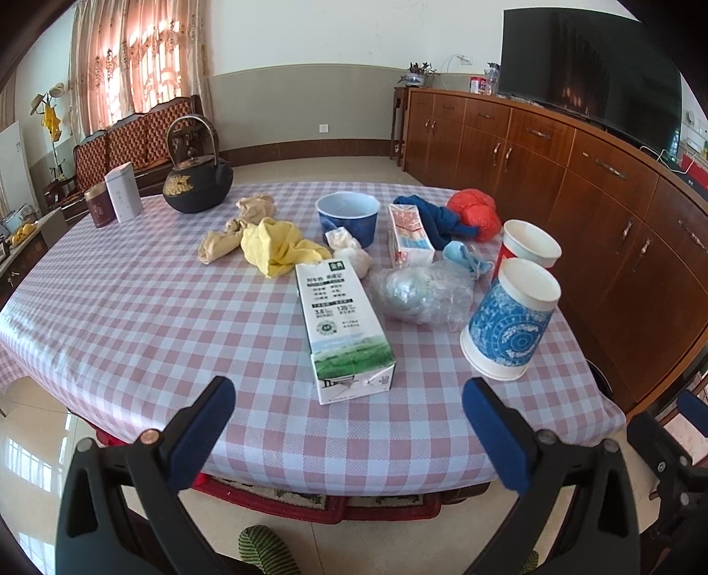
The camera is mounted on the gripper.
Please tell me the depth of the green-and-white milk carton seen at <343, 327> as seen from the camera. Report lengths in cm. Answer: 19.1 centimeters.
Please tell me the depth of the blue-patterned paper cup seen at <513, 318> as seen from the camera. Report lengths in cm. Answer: 16.4 centimeters.
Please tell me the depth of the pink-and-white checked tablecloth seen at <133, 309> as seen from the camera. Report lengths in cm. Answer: 25.2 centimeters.
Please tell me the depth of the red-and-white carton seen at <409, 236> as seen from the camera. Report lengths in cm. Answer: 26.7 centimeters.
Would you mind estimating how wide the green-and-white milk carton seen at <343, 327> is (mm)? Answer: 53 millimeters.
